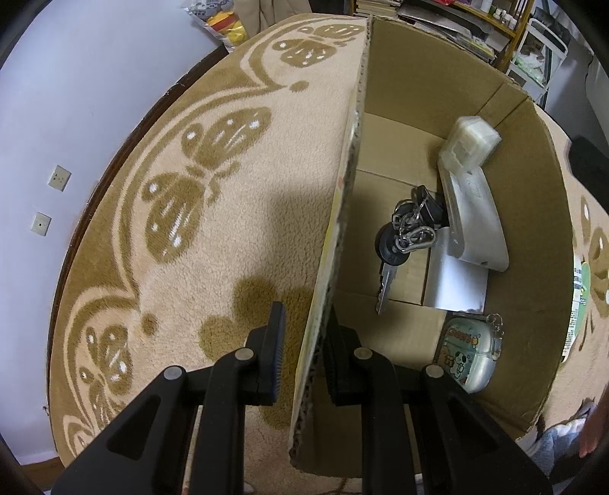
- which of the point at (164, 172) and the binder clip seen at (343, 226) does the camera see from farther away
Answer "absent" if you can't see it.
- absent
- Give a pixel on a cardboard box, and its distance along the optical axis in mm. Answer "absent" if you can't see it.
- (418, 95), 148 mm
